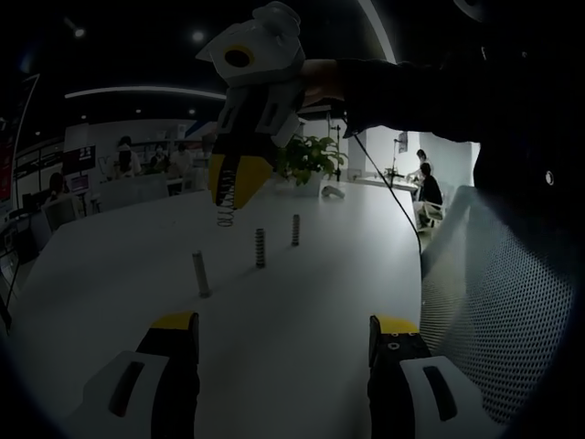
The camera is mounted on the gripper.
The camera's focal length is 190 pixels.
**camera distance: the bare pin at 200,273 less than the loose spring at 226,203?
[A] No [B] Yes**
[A] No

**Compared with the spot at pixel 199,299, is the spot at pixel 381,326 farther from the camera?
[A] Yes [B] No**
[B] No

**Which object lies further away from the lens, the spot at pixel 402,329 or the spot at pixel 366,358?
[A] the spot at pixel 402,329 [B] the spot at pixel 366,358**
[B] the spot at pixel 366,358

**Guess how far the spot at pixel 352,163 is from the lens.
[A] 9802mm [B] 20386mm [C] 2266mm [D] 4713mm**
[D] 4713mm

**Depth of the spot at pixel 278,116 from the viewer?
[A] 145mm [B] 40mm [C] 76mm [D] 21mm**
[A] 145mm

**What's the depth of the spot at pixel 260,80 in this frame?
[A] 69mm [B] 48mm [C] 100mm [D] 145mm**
[D] 145mm

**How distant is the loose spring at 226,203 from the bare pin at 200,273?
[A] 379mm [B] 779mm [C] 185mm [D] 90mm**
[D] 90mm

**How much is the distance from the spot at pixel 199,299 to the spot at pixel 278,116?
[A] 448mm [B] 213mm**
[B] 213mm

